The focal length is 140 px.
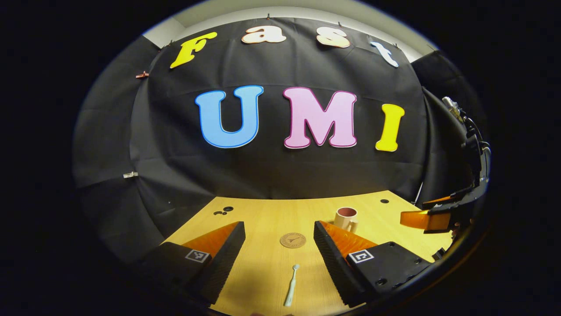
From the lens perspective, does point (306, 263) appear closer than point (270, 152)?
Yes

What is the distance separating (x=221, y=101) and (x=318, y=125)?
460mm

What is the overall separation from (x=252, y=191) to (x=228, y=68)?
73.9cm

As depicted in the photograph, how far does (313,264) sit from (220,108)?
0.758m

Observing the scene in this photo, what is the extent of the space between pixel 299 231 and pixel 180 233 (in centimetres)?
47.3

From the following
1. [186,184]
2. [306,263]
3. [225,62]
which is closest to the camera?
[306,263]

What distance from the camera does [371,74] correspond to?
1.625 feet

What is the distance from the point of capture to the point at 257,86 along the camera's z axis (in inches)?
21.28

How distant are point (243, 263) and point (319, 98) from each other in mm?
761

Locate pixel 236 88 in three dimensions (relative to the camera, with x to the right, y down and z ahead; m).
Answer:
(-0.196, -0.377, 0.541)

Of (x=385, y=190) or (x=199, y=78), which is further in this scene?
(x=385, y=190)

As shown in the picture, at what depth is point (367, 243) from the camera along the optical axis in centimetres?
8.3

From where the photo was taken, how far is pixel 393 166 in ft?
2.151

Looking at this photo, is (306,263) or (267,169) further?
(267,169)

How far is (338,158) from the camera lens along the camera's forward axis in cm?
64.6

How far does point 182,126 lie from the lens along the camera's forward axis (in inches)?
22.56

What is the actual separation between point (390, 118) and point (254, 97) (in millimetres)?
715

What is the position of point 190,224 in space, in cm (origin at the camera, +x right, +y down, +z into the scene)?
(-37.4, 30.2, 44.7)

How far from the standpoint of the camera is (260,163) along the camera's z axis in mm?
653

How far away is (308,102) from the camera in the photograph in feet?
1.839

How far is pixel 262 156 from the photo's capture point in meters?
0.639

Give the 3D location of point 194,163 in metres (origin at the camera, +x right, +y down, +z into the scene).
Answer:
(-0.441, 0.014, 0.629)

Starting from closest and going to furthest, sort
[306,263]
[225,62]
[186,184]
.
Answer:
[306,263] < [225,62] < [186,184]
